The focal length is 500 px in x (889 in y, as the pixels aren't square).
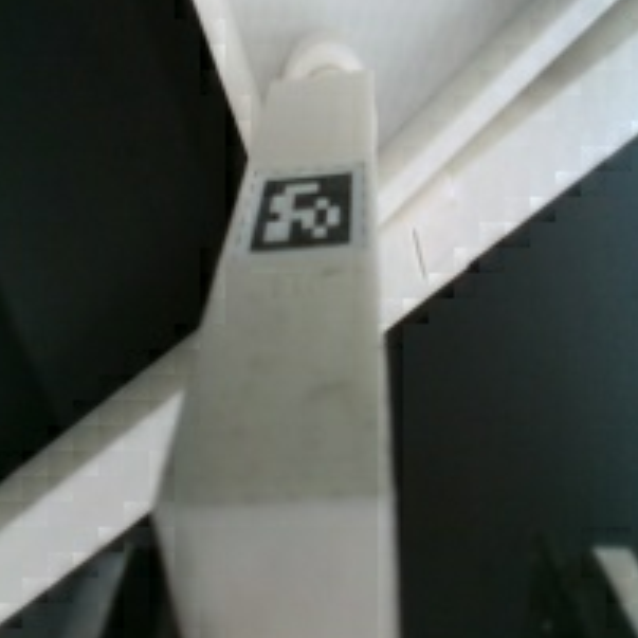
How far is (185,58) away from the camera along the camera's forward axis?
0.618 ft

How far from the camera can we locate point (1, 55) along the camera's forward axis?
183 mm

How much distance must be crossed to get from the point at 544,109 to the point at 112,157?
159 mm

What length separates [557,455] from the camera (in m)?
0.241

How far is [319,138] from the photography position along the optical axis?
0.135 m

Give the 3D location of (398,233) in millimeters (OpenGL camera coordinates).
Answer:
(29, 17, -179)

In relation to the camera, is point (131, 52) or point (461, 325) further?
point (461, 325)

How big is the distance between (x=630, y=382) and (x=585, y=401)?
0.022m

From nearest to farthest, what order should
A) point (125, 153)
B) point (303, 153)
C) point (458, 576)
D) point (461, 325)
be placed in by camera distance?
point (303, 153) < point (125, 153) < point (461, 325) < point (458, 576)

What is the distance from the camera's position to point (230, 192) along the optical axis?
200 mm

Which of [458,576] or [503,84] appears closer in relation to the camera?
[503,84]

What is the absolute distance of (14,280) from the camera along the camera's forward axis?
0.660 feet

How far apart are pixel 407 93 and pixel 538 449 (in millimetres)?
119

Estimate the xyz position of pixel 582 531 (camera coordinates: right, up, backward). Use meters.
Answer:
(0.134, -0.061, -0.252)

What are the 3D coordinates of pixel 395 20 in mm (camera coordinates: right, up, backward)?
(29, 63, -189)

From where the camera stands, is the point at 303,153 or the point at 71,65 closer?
the point at 303,153

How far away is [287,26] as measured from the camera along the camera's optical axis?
18.6cm

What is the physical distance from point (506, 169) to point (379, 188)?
0.045m

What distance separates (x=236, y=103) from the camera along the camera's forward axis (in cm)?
16.5

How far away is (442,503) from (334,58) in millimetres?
132

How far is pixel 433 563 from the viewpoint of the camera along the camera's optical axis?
0.816ft

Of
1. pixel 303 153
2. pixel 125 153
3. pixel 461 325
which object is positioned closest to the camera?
pixel 303 153

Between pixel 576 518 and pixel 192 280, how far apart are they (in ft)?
0.648
